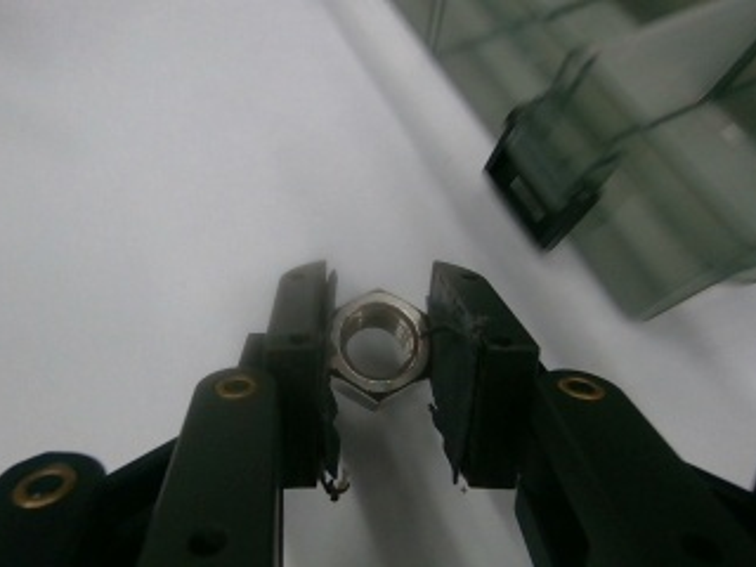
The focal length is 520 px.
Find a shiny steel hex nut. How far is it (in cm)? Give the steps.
Pixel: (381, 313)
Endpoints: (336, 313), (421, 373)
Span in pixels = sqrt((421 - 336)**2 + (373 - 313)**2) = 104 px
Real span ~ 1.8 cm
Distance = focal length * real span / span in pixels = 520 * 1.8 / 104 = 9.0 cm
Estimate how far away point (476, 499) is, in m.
0.107
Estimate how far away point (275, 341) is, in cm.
7.6
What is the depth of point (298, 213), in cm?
13.5
